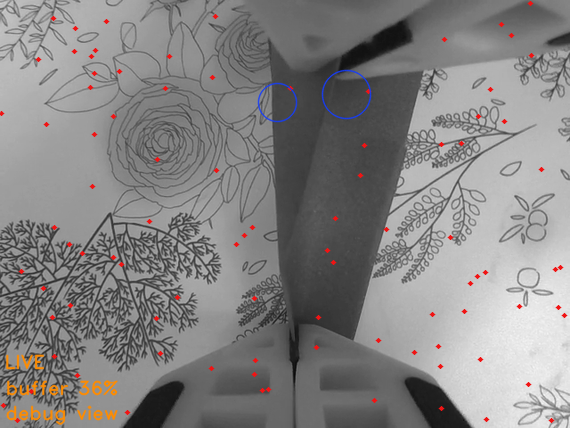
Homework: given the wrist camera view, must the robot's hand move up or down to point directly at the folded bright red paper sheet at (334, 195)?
Up.
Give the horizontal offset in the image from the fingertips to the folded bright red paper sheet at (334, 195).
1.1 cm to the right, roughly.
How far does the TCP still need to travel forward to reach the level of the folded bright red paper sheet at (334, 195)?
Something like 2.3 cm.
